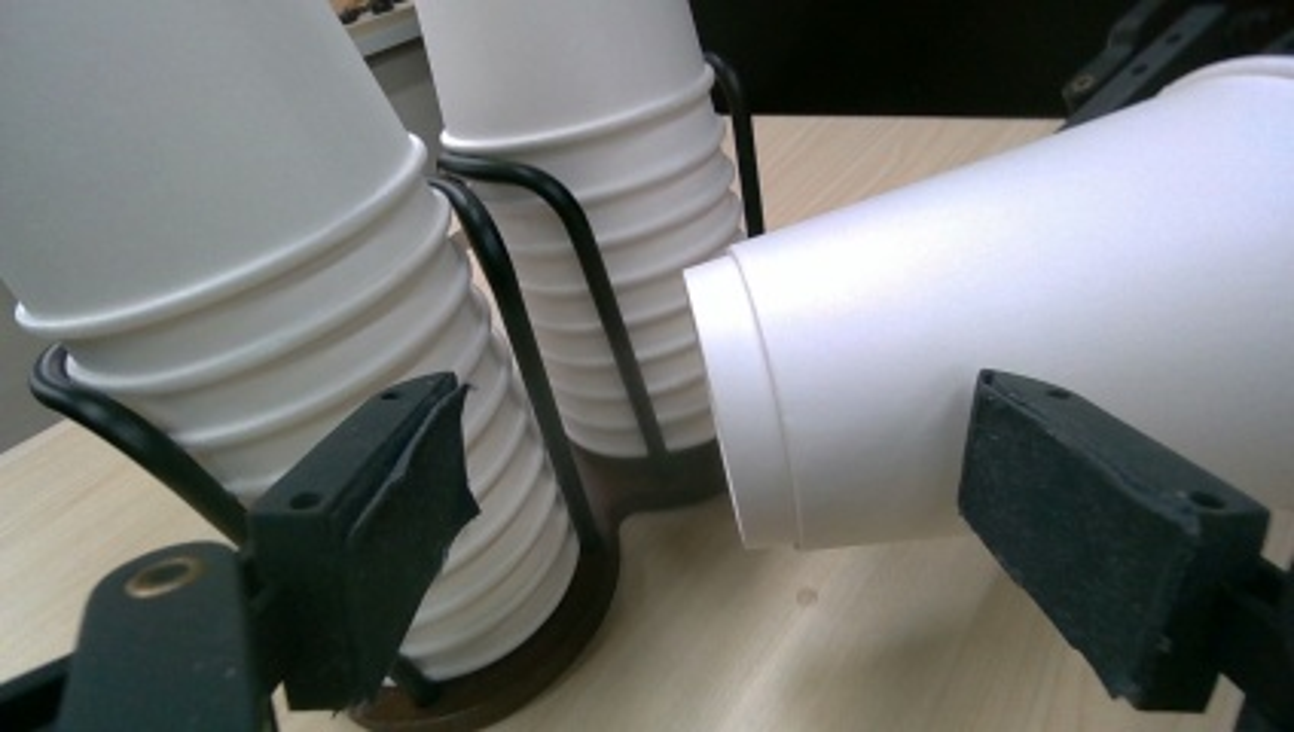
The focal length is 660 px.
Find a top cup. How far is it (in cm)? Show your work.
Location: (553, 68)
Edge pixels: (434, 73), (700, 73)
Size in pixels = 700 - 434 = 266 px
Physical size ≈ 7.6 cm
Distance from the camera = focal length * physical size / size in pixels = 660 * 7.6 / 266 = 18.9 cm
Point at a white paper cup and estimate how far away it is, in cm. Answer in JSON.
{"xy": [1081, 266], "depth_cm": 10.5}
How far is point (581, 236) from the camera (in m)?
0.179
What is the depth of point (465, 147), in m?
0.189
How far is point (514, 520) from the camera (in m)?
0.184
